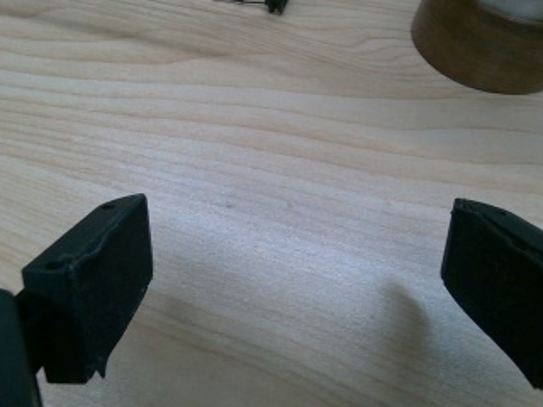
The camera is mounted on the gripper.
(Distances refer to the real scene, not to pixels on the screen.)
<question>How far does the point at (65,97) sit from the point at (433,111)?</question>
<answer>They're about 14.9 cm apart.</answer>
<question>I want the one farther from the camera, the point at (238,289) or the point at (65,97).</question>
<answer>The point at (65,97) is more distant.</answer>
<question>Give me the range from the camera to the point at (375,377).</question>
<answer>9.9 cm from the camera.</answer>
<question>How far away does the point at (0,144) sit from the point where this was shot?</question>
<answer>13.5 cm, roughly.</answer>
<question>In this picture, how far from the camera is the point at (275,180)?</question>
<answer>The depth is 13.0 cm.</answer>
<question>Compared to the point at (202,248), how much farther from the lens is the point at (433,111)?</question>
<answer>About 3.1 cm further away.</answer>
